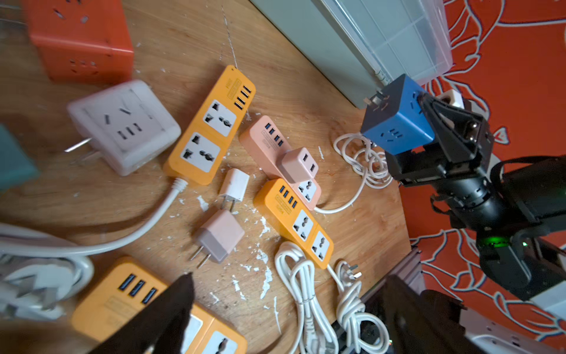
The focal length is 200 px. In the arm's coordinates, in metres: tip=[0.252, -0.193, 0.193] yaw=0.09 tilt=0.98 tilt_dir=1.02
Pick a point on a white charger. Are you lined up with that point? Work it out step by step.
White charger: pixel (128, 127)
Going straight down, the gripper lands at: (182, 252)
Offset right in the image ≈ -0.067 m
Offset up in the image ≈ 0.099 m
Image right, in the arm's axes = (cos(yaw), sin(yaw)) = (cos(0.09), sin(0.09)) = (0.996, 0.090)
Image up, in the arm's axes = (-sin(yaw), cos(yaw)) = (-0.090, 0.996)
Move = offset right × image right + offset up × image up = -0.067 × (0.996, 0.090) + 0.099 × (-0.090, 0.996) = (-0.076, 0.093) m
Goal = tip + move = (0.252, -0.193) + (-0.076, 0.093) = (0.176, -0.100) m
Length of the move = √((-0.076)² + 0.093²) = 0.120 m
Lined up (within 0.02 m)? 0.120 ≥ 0.02, so no
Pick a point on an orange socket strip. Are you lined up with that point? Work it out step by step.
Orange socket strip: pixel (278, 203)
Going straight down, the gripper lands at: (182, 252)
Offset right in the image ≈ 0.111 m
Offset up in the image ≈ 0.055 m
Image right, in the arm's axes = (cos(yaw), sin(yaw)) = (cos(0.09), sin(0.09)) = (0.996, 0.090)
Image up, in the arm's axes = (-sin(yaw), cos(yaw)) = (-0.090, 0.996)
Move = offset right × image right + offset up × image up = 0.111 × (0.996, 0.090) + 0.055 × (-0.090, 0.996) = (0.106, 0.065) m
Goal = tip + move = (0.252, -0.193) + (0.106, 0.065) = (0.358, -0.128) m
Length of the move = √(0.106² + 0.065²) = 0.124 m
Lined up (within 0.02 m)? 0.124 ≥ 0.02, so no
